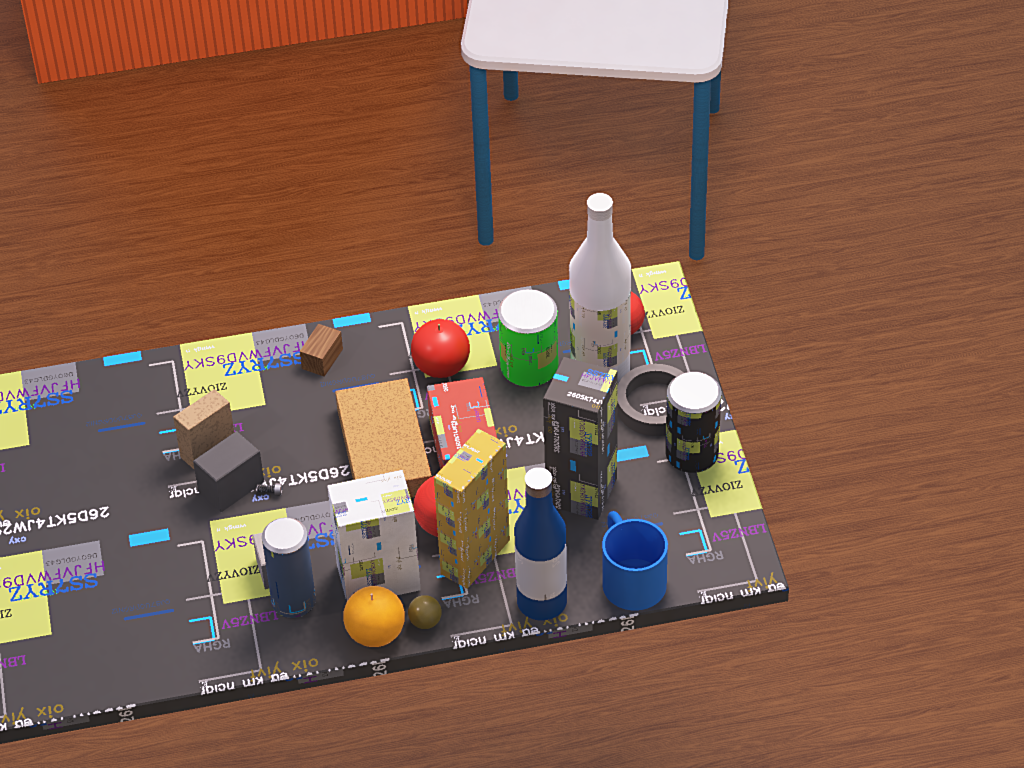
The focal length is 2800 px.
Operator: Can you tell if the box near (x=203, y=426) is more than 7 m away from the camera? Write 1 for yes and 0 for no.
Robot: 0
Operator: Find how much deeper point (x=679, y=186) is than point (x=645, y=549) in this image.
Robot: 1.77 m
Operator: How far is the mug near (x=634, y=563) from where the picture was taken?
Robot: 3.37 m
